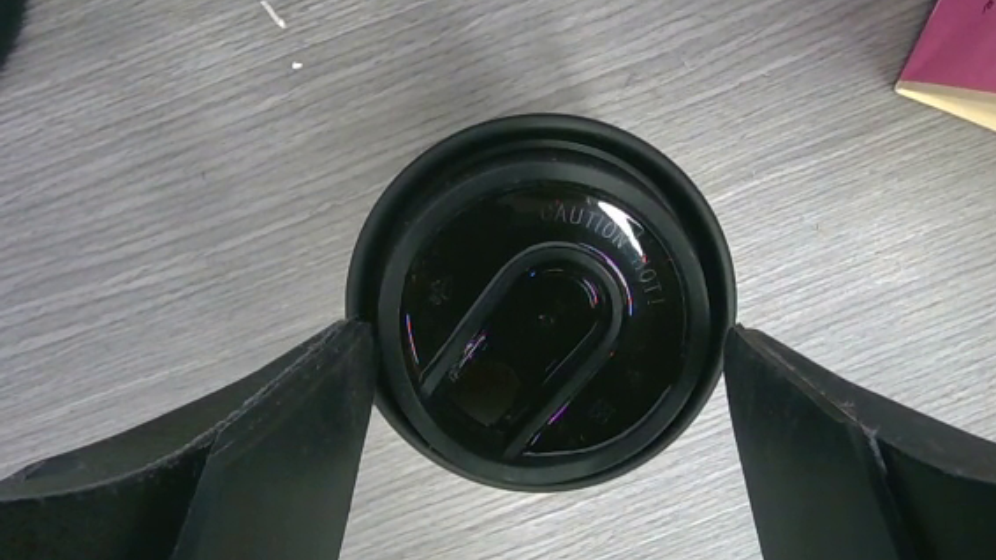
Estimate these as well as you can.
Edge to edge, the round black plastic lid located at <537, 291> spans 8 centimeters.
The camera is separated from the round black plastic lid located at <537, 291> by 15 centimeters.
